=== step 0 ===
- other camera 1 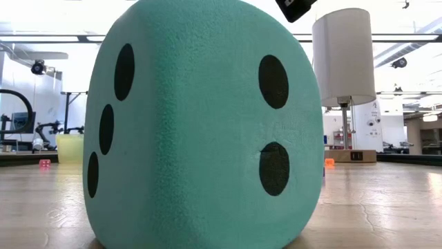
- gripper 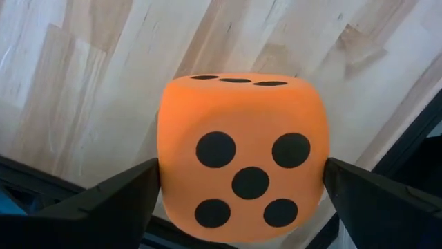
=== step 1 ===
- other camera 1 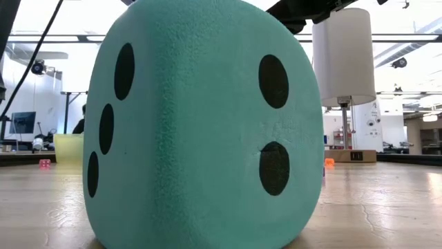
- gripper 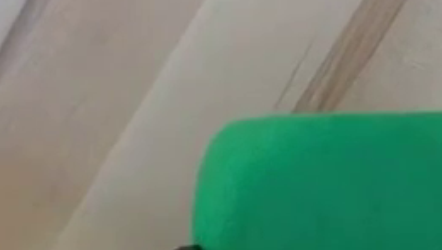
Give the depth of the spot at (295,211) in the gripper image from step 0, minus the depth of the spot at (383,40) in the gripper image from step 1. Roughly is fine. -68 mm.
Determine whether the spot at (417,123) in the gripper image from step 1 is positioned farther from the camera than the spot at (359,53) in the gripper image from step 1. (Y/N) N.
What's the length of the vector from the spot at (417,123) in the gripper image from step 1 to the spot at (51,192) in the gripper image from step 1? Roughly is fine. 135 mm.
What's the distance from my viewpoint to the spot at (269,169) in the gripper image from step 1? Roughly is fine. 108 mm.
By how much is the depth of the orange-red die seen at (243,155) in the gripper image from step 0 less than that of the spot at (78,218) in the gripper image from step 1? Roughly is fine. 100 mm.
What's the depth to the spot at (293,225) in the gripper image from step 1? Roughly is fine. 104 mm.
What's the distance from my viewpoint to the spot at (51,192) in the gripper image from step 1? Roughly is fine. 199 mm.
